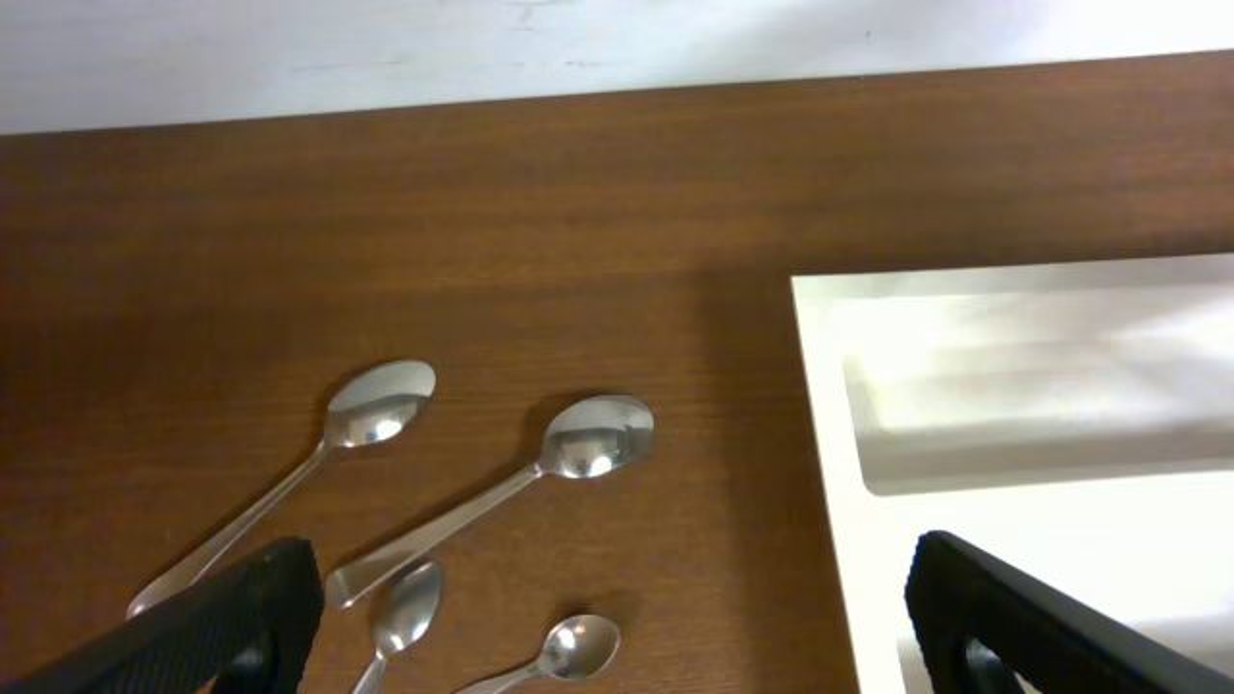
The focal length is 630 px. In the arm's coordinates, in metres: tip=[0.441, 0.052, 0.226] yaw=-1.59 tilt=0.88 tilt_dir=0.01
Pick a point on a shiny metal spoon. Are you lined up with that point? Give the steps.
Shiny metal spoon: at (378, 401)
Going straight down, the gripper lands at: (628, 611)
Offset right in the picture ~ -0.137 m
Offset up in the picture ~ 0.104 m
Picture right, in the arm's axes = (cos(yaw), sin(yaw)) = (cos(-1.59), sin(-1.59)) = (-0.019, -1.000)
Picture up, in the arm's axes = (-sin(yaw), cos(yaw)) = (1.000, -0.019)
Move = offset right * picture right + offset up * picture up = -0.137 * (-0.019, -1.000) + 0.104 * (1.000, -0.019) = (0.107, 0.135) m
Target = tip + move = (0.441, 0.052) + (0.107, 0.135) = (0.548, 0.187) m
Length of the move = sqrt(0.107**2 + 0.135**2) = 0.172 m
Lined up (within 0.02 m)? 0.172 >= 0.02, so no
